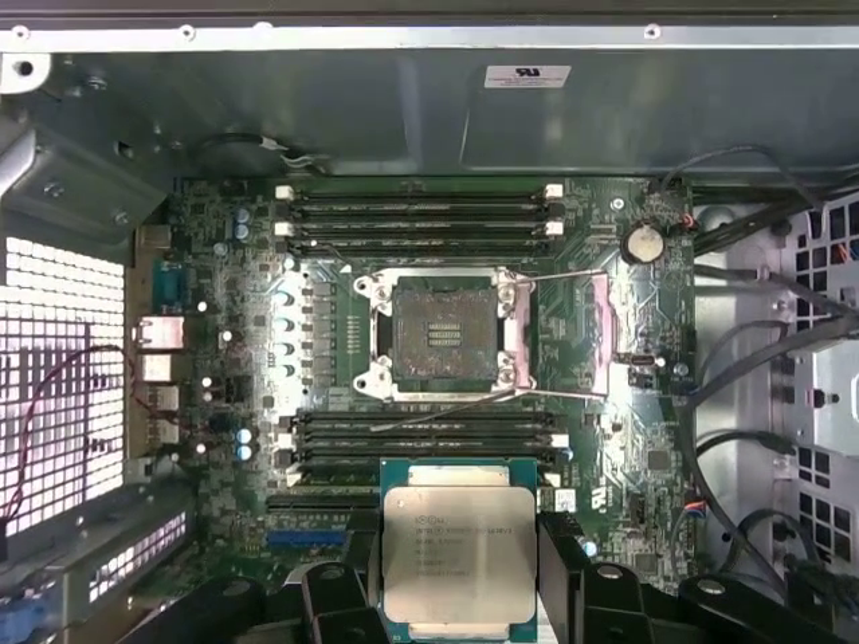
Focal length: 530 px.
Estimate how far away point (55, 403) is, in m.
0.219
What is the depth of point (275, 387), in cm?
30.5
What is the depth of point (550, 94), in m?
0.210
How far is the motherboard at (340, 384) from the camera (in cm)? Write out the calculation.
Physical size ≈ 30.5 cm
Opposite edges: (146, 386), (691, 382)
Size in pixels = sqrt((691 - 146)^2 + (386 - 382)^2) = 545 px
Distance = focal length * physical size / size in pixels = 530 * 30.5 / 545 = 29.7 cm
